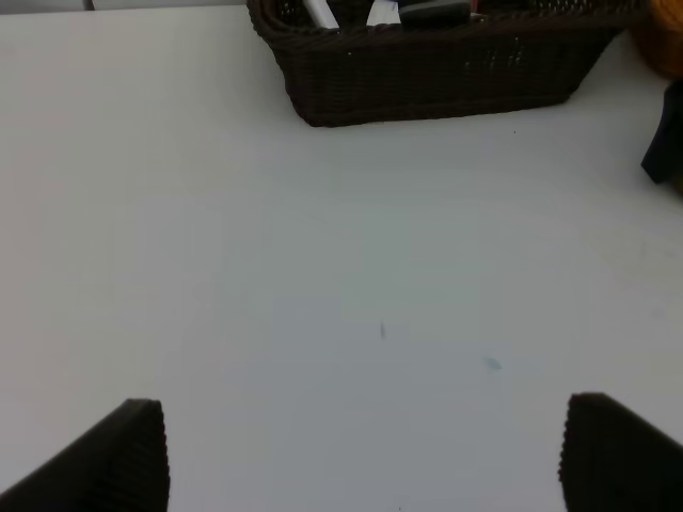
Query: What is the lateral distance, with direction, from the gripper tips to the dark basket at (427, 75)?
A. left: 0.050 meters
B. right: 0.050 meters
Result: B.
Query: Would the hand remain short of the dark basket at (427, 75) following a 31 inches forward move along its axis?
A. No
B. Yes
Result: A.
